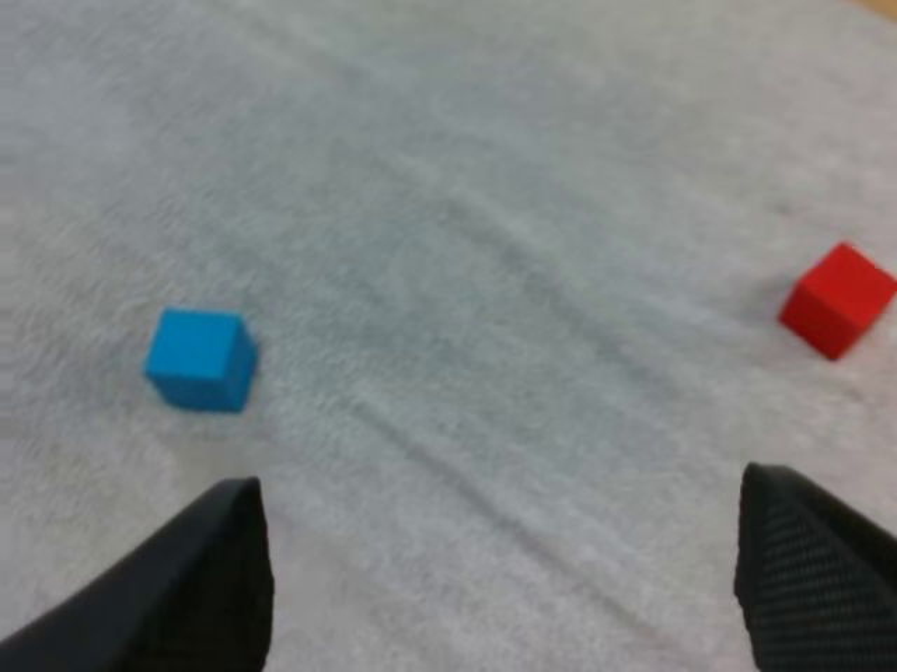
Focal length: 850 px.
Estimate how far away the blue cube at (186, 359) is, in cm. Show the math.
Physical size ≈ 5.8 cm
Edges: (148, 356), (256, 365)
Size in the image = √((256 - 148)² + (365 - 356)²) = 108 px
Depth = focal length × physical size / size in the image = 850 × 5.8 / 108 = 45.6 cm
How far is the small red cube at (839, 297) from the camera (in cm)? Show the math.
Physical size ≈ 5.3 cm
Edges: (806, 341), (869, 260)
Size in the image = √((869 - 806)² + (341 - 260)²) = 103 px
Depth = focal length × physical size / size in the image = 850 × 5.3 / 103 = 43.7 cm
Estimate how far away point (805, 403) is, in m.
0.459
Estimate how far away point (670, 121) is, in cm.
55.7
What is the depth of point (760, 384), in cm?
46.5
